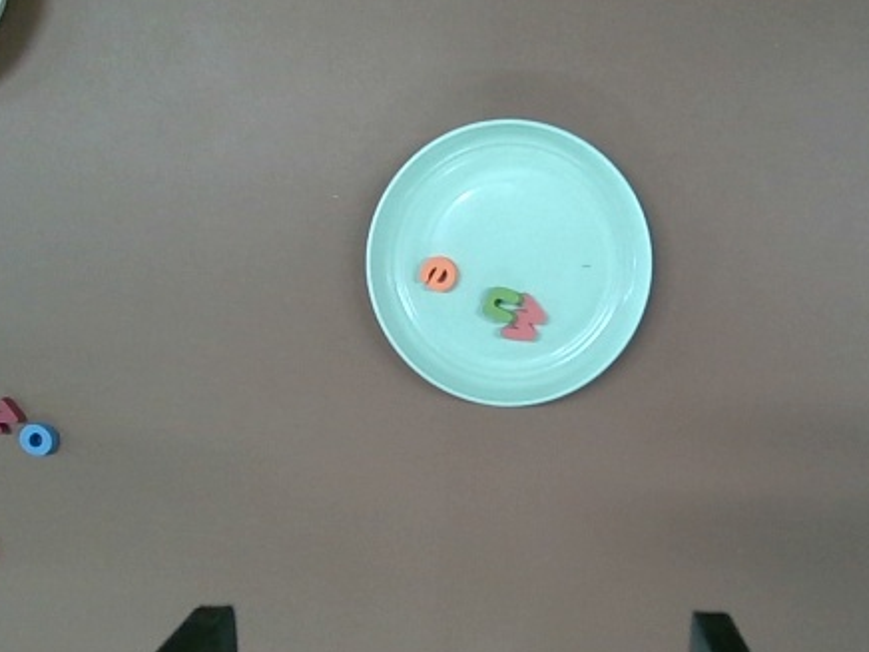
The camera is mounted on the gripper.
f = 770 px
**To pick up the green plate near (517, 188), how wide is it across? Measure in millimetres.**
200 millimetres.

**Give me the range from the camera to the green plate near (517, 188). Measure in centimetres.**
54.6 centimetres.

